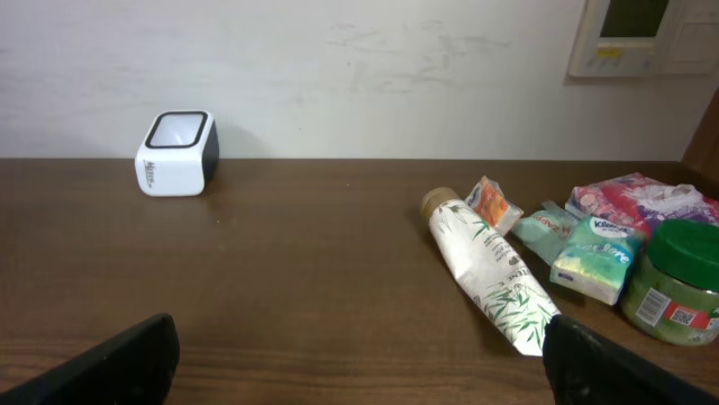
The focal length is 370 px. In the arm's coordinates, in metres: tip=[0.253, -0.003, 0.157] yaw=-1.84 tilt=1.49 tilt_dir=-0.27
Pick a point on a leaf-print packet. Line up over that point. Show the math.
Leaf-print packet: pixel (492, 276)
Where the gripper would land: below the image
Error right in the image: about 0.121 m
Error up in the image: about 0.187 m
Image right, in the arm's axes = (cos(yaw), sin(yaw)) = (cos(-1.84), sin(-1.84)) = (-0.266, -0.964)
Image up, in the arm's axes = (-sin(yaw), cos(yaw)) = (0.964, -0.266)
Move = error right * image right + error up * image up = 0.121 * (-0.266, -0.964) + 0.187 * (0.964, -0.266) = (0.148, -0.166) m
New position = tip + move = (0.253, -0.003) + (0.148, -0.166) = (0.401, -0.169) m
Length of the move = sqrt(0.148^2 + (-0.166)^2) = 0.222 m
Lined up already (within 0.02 m)? 0.222 >= 0.02, so no
